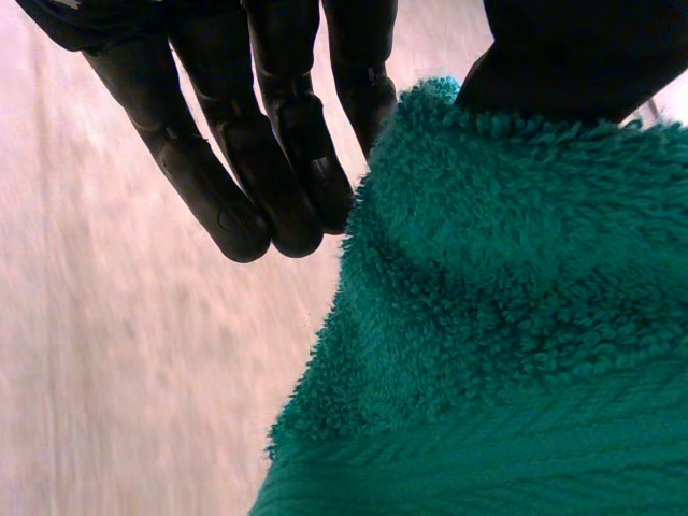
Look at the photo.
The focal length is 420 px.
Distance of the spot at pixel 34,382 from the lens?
It's roughly 474 millimetres from the lens.

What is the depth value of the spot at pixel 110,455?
Looks like 498 millimetres.

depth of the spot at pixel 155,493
Roughly 509 millimetres from the viewpoint.

